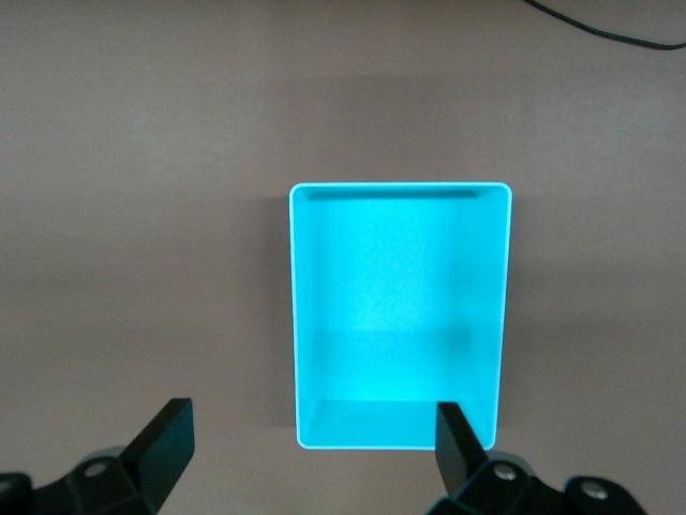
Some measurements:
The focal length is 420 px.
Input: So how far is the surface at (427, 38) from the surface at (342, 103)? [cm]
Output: About 13.2 cm.
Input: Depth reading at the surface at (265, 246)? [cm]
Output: About 56.5 cm.
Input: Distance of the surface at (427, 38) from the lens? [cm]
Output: About 51.4 cm.
